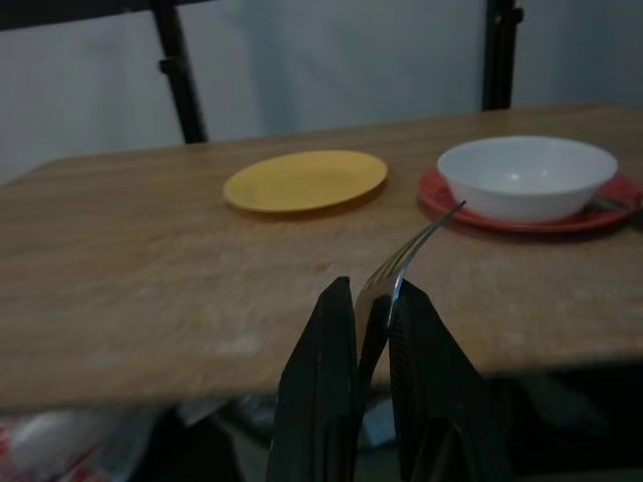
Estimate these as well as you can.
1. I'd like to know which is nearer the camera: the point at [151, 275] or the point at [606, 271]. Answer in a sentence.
The closer one is the point at [606, 271].
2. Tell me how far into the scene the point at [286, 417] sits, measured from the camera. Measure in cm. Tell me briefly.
6.4 cm from the camera.
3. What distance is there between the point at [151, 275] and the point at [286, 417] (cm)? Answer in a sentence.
I get 30.9 cm.
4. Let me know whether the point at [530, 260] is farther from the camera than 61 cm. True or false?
False.
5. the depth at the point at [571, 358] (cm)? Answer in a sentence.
It's about 21.4 cm away.
